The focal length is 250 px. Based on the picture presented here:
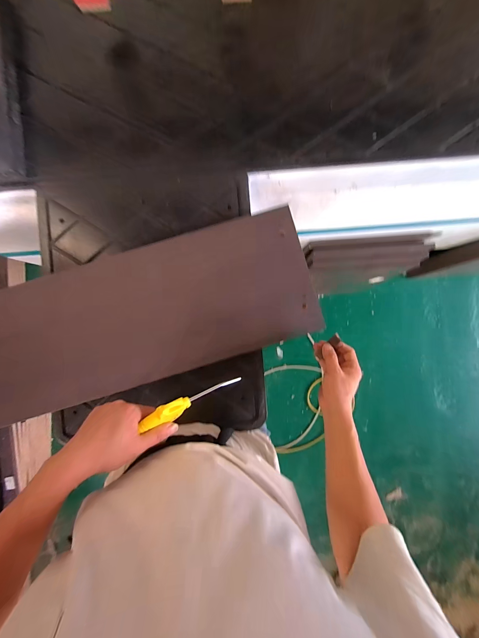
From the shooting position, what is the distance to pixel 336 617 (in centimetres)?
20.9

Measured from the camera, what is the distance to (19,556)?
29.0 centimetres

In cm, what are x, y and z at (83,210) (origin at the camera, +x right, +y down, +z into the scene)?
(-36.7, -25.6, 58.4)

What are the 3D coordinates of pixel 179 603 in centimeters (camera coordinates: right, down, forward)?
(-4.9, 23.0, 20.1)

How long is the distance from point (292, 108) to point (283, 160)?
0.117 meters

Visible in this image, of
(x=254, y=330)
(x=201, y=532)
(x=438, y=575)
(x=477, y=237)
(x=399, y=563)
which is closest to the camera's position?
(x=201, y=532)

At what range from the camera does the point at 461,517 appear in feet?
5.050

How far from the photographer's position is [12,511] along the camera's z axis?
11.73 inches

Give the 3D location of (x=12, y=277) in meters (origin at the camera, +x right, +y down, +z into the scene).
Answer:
(-1.255, -0.228, 1.368)

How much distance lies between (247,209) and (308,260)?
0.392 metres

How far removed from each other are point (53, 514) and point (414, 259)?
118.1cm

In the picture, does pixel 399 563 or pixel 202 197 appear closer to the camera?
pixel 399 563

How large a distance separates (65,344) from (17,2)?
0.845 m

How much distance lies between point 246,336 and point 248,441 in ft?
0.819

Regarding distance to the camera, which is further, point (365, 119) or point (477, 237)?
point (477, 237)

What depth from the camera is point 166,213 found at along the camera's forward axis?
0.587 metres

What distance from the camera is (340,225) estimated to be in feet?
2.349

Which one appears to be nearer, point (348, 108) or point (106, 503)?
point (106, 503)

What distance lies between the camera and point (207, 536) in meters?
0.253

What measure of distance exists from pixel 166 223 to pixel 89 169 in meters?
0.211

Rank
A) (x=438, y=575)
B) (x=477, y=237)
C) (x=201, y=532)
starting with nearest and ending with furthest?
(x=201, y=532), (x=477, y=237), (x=438, y=575)

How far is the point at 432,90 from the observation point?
0.588 m

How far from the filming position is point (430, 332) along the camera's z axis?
1466 mm
